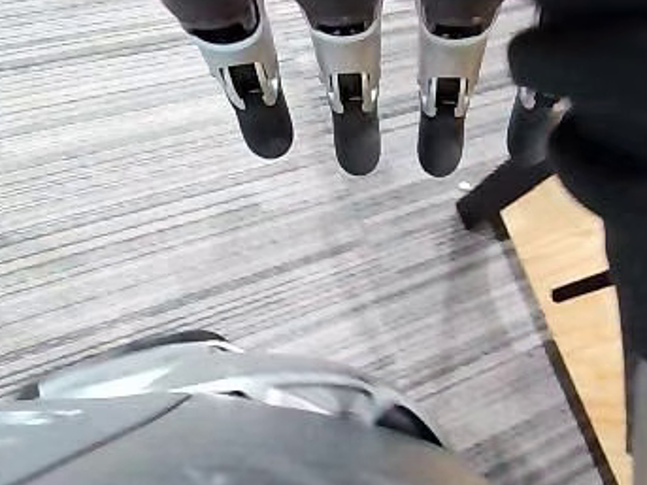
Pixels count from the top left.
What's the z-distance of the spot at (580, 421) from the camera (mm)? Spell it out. six hundred seventy millimetres
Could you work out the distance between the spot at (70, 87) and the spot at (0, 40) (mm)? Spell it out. eighty-four millimetres
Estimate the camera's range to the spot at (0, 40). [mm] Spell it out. seven hundred eight millimetres
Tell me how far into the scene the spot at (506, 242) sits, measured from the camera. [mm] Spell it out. seven hundred thirty-two millimetres
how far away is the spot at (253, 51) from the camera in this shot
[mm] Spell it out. one hundred fifty millimetres
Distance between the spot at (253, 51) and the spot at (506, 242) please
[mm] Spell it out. six hundred thirty-eight millimetres
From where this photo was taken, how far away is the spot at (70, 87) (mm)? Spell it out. seven hundred four millimetres
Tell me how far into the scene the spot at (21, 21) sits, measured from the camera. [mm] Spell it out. seven hundred nineteen millimetres
